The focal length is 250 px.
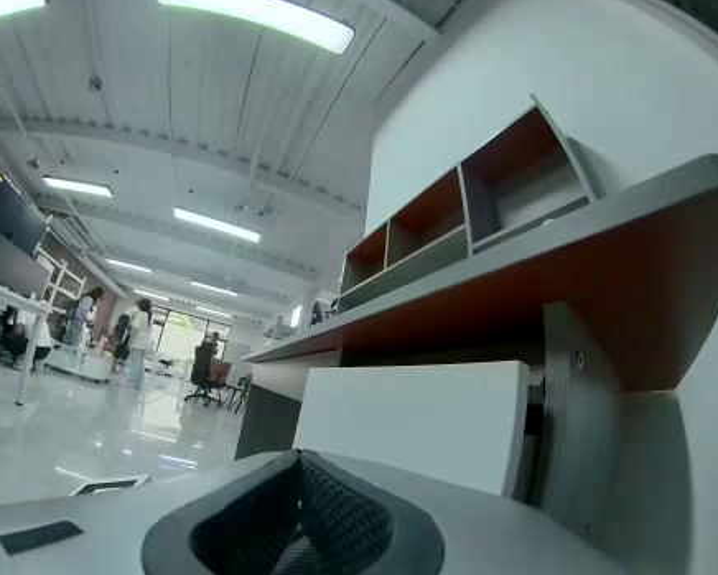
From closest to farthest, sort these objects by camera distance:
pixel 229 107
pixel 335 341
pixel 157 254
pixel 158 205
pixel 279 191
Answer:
pixel 335 341 → pixel 229 107 → pixel 279 191 → pixel 158 205 → pixel 157 254

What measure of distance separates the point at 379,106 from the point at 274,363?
223.1 cm

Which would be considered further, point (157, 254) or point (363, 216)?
point (157, 254)

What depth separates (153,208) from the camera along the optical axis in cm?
338.7

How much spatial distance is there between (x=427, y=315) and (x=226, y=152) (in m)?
3.276

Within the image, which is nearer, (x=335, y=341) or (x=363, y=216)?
(x=335, y=341)

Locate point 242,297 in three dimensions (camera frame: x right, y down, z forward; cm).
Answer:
(-233.4, 15.2, 465.5)

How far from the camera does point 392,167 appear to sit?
1.373 metres

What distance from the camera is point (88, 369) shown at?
2291mm

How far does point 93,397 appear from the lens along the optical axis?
1.578 m

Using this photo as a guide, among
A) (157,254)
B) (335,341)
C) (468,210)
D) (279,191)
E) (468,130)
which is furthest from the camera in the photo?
(157,254)

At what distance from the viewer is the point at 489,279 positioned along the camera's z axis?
10.9 cm

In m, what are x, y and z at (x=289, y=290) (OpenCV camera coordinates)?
(-1.484, 0.048, 5.168)

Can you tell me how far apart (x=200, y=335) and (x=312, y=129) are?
3.911 metres

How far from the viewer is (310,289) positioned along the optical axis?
16.466ft

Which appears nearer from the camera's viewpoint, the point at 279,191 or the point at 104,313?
the point at 279,191

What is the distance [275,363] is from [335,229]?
342.8cm

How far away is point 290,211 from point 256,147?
122.5 cm

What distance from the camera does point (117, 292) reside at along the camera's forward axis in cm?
363.8

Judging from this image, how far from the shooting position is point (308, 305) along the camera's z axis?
4944mm

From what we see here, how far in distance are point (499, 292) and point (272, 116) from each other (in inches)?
109.30

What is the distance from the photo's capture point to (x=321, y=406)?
19.3cm

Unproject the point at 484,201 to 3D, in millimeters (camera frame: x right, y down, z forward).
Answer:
(334, -229, 645)
